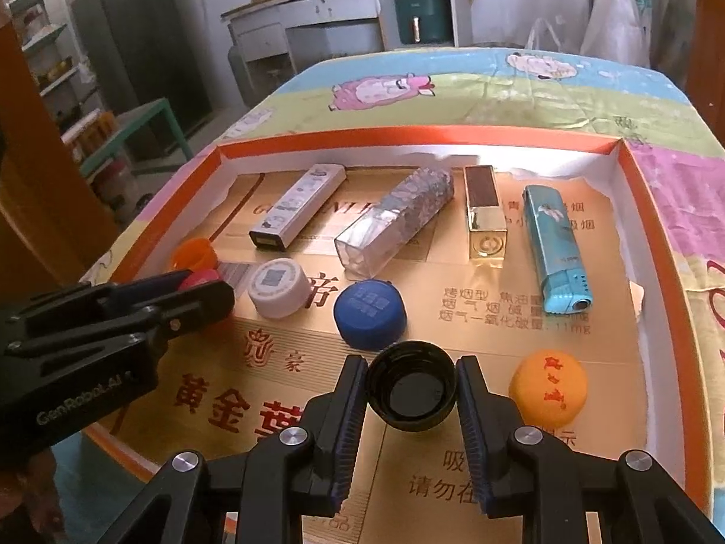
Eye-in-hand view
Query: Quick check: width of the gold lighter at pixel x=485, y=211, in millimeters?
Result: 18mm wide.
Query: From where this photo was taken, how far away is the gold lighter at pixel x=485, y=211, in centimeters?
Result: The depth is 17.4cm.
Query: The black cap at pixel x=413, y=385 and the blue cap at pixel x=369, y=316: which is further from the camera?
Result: The blue cap is further away.
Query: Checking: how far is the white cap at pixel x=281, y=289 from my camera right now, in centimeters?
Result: It's roughly 15.9cm from the lens.
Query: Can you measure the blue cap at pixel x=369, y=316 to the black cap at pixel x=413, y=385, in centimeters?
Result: roughly 3.7cm
